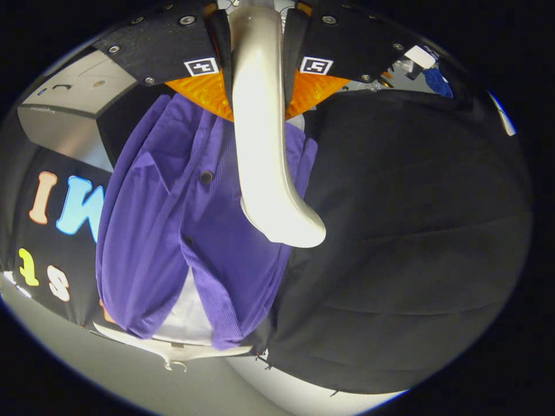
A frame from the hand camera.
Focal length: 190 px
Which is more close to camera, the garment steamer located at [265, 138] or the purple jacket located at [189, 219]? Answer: garment steamer
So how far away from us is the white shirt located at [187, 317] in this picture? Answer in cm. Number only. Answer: 27.3
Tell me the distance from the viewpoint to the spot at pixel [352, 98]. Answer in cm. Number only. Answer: 98.7
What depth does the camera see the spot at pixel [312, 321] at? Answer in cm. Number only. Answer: 74.9
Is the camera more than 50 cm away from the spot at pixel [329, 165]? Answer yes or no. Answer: Yes.
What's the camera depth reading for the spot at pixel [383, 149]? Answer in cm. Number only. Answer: 80.0
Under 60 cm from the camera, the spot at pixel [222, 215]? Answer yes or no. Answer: Yes.
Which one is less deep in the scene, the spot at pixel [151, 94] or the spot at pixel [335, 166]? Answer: spot at pixel [151, 94]
